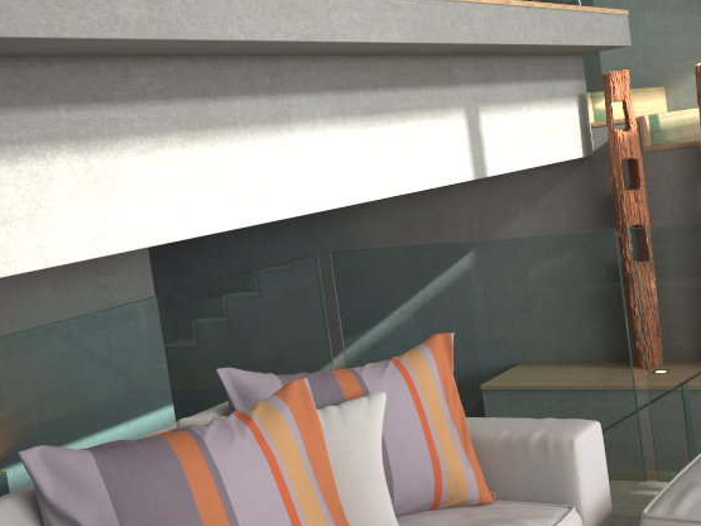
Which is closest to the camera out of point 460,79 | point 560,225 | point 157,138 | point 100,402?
point 157,138

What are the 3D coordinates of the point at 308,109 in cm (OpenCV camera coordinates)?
(-15, -56, 409)

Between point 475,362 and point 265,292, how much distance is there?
911 millimetres

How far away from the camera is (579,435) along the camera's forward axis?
2.97 m

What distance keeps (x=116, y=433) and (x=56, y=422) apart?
270 millimetres

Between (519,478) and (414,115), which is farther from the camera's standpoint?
(414,115)

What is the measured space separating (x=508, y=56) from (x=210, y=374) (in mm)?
2269

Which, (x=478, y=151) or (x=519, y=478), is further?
(x=478, y=151)

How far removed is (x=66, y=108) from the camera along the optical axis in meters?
3.15

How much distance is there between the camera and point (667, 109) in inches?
241

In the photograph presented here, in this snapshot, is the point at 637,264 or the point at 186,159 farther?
the point at 637,264

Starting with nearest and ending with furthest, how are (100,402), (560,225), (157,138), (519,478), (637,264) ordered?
(519,478)
(157,138)
(100,402)
(637,264)
(560,225)

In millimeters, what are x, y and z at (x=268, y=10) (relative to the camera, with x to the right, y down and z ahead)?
(-254, -781, 3453)

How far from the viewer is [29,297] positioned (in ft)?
16.7

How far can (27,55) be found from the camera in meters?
3.01

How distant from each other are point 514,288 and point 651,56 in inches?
91.3

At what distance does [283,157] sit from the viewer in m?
3.95

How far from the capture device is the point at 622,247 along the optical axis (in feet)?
20.0

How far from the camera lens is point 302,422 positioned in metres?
2.72

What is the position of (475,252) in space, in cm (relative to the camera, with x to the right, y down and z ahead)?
(51, -4, 452)

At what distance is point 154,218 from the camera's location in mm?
3413

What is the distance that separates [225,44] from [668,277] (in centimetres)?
185

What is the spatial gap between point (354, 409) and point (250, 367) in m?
1.68
